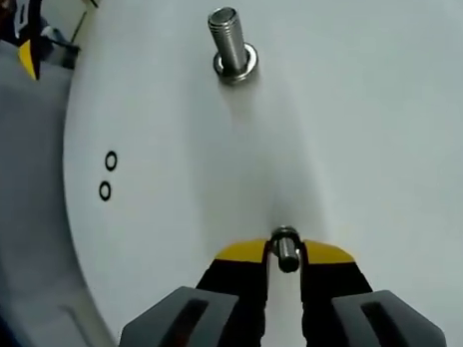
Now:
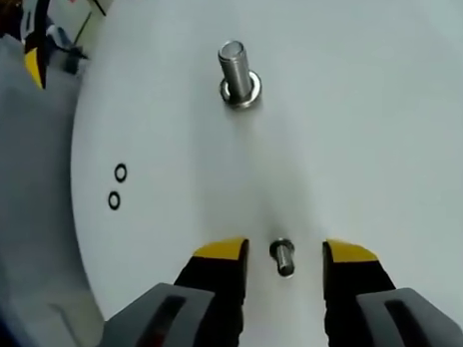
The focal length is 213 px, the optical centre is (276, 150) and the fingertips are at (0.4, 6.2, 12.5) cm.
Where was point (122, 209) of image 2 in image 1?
[113, 199]
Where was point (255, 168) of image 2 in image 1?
[254, 147]
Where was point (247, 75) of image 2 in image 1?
[242, 45]
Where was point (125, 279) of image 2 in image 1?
[122, 276]
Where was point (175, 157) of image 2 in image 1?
[167, 140]
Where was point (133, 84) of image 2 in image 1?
[126, 69]
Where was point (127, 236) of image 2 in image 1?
[120, 230]
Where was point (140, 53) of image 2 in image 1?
[133, 37]
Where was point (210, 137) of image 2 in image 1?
[203, 115]
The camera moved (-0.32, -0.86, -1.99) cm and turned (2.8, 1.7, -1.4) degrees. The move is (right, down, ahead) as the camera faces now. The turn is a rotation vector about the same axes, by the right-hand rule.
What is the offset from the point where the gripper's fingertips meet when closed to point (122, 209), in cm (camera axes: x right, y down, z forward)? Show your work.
Same point in image 1: (113, 199)
Lens distortion: too large to triangulate
Estimated depth ≈ 16.2 cm
Right of the camera ≈ -15.2 cm
Down from the camera ≈ 5.8 cm
From the fingertips = (right, down, depth) − fingertips = (-15.2, 5.8, 16.2) − (0.4, 6.2, 12.5) = (-15.6, -0.4, 3.7) cm
Would closing now pinch that exact spot? no
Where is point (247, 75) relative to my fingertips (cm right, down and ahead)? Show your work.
Same point in image 1: (242, 45)
Lens distortion: too large to triangulate
Estimated depth ≈ 14.7 cm
Right of the camera ≈ -2.1 cm
Down from the camera ≈ -5.5 cm
From the fingertips = (right, down, depth) − fingertips = (-2.1, -5.5, 14.7) − (0.4, 6.2, 12.5) = (-2.5, -11.7, 2.2) cm
Would closing now pinch that exact spot? no
